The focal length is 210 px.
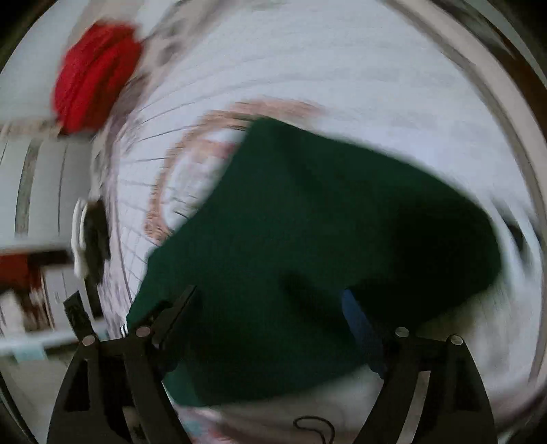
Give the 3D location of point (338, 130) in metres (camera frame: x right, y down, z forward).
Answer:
(0.072, -0.111, 0.207)

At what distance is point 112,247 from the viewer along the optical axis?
692 millimetres

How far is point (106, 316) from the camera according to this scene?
2.928 feet

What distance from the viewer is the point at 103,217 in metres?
0.744

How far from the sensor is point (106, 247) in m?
0.721

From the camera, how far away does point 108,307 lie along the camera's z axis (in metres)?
0.830

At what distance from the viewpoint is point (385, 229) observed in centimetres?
16.6

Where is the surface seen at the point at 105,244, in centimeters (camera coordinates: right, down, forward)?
(-74.7, 5.7, 71.8)

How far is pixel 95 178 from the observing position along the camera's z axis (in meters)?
0.912

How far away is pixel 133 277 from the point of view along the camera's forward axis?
1.815 ft

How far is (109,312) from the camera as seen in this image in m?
0.827
